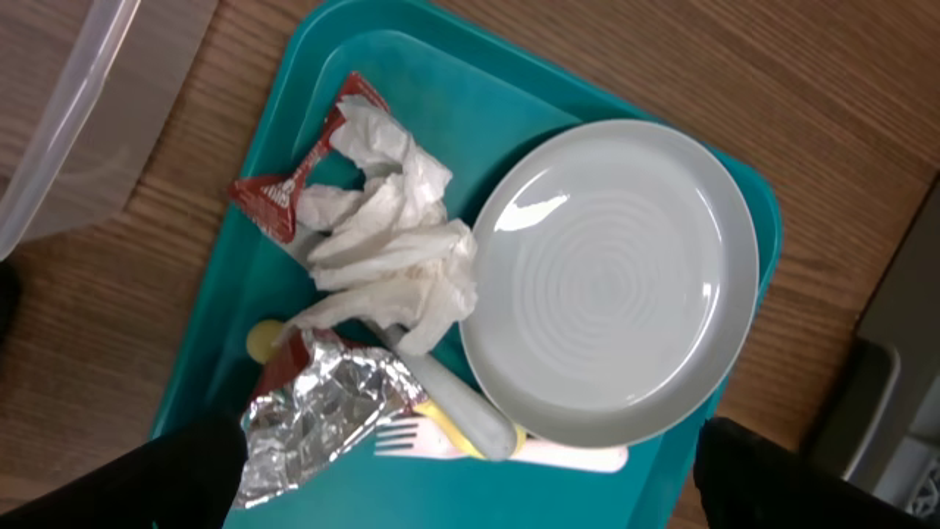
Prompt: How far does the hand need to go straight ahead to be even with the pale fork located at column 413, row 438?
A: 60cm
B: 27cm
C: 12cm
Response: C: 12cm

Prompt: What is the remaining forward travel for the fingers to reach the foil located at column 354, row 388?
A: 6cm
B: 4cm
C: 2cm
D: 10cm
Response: D: 10cm

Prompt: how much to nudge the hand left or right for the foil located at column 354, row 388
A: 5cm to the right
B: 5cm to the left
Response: B: 5cm to the left

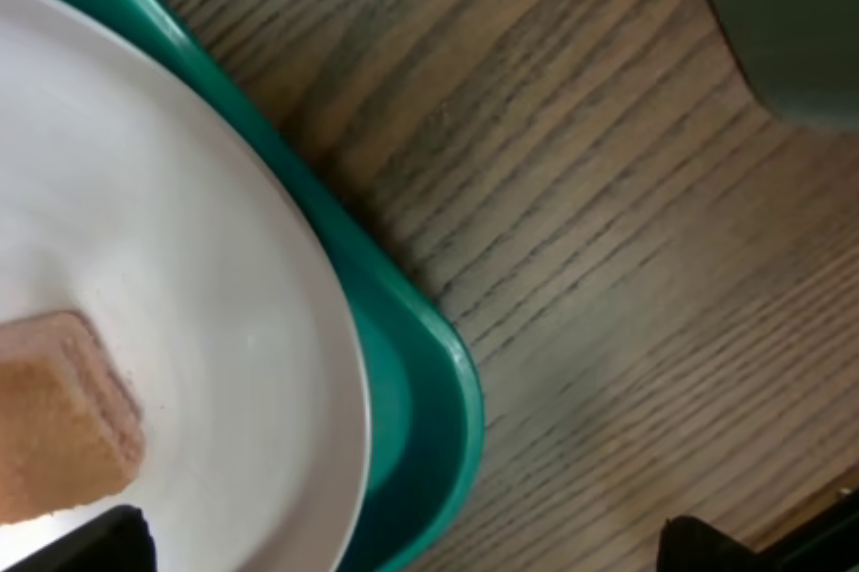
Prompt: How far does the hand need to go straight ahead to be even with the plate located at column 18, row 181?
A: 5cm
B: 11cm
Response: A: 5cm

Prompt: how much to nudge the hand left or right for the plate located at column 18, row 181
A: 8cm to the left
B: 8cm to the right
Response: A: 8cm to the left

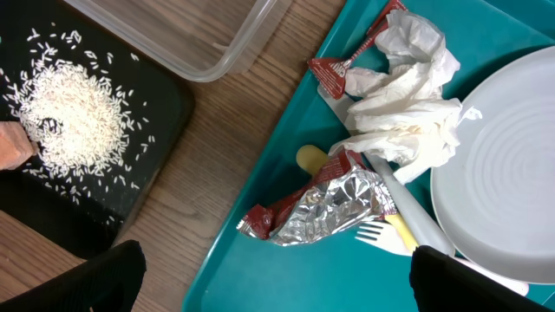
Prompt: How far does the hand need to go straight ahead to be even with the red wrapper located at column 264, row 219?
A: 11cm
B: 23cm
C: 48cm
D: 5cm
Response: A: 11cm

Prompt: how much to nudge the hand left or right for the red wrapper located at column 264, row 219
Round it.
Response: 1cm to the left.

